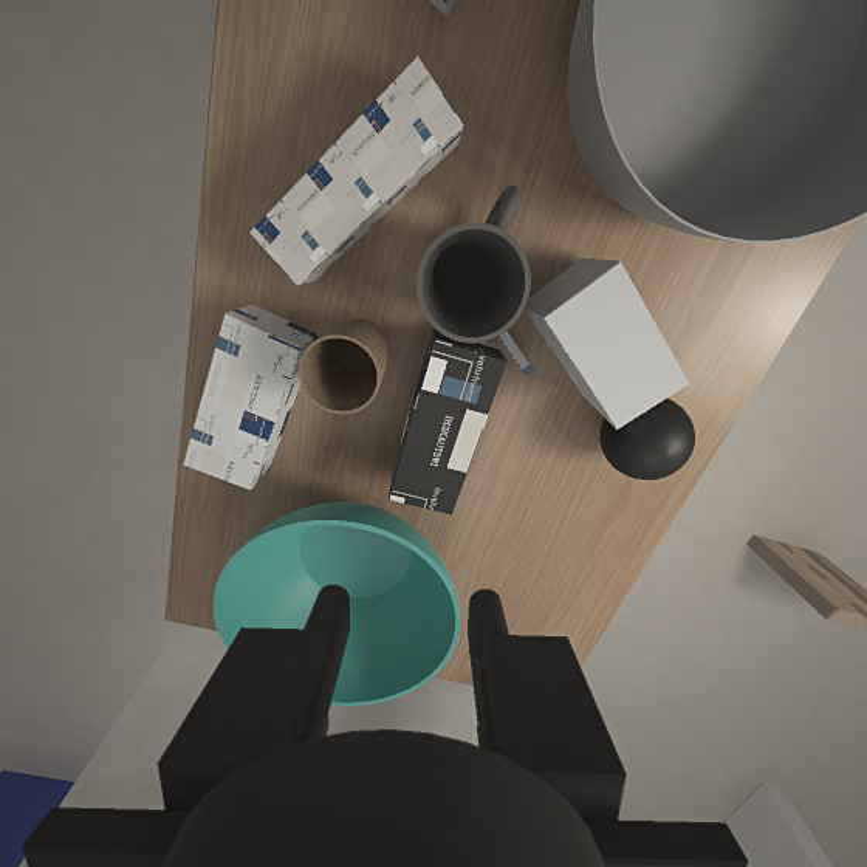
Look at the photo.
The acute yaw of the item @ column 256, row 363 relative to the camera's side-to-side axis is 65 deg.
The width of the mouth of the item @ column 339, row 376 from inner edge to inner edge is 51 mm.
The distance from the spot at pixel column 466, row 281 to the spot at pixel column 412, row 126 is 116 mm.
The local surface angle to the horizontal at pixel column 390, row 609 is 53 deg.
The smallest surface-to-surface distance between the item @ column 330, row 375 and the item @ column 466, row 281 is 43 mm.
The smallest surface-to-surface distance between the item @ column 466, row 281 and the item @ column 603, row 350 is 18 mm.
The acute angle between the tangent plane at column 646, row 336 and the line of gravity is 90 deg.
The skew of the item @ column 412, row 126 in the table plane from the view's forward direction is 51 deg.
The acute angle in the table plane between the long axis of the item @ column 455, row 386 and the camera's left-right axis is 74 deg.
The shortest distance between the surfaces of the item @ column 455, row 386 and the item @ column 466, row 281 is 10 mm.
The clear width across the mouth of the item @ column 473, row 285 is 65 mm.
